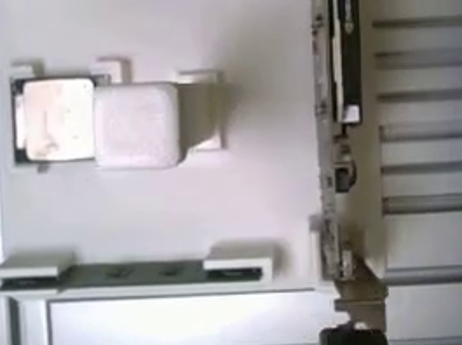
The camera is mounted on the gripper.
For the white square block located at 135,114, the width is 2.9cm.
